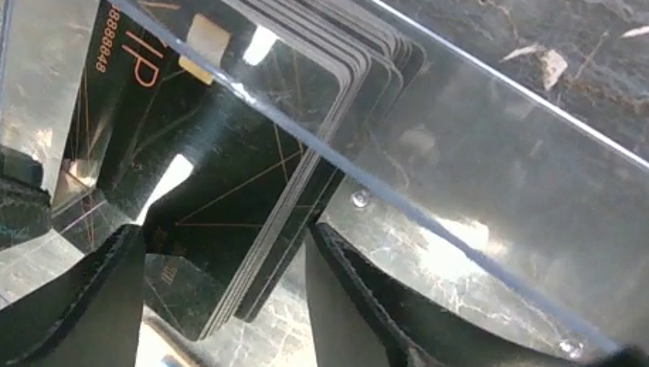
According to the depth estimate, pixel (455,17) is 135 mm from the camera.
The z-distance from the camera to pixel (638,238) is 141 mm.
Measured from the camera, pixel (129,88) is 126 mm away.
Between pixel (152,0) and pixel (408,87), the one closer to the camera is pixel (152,0).
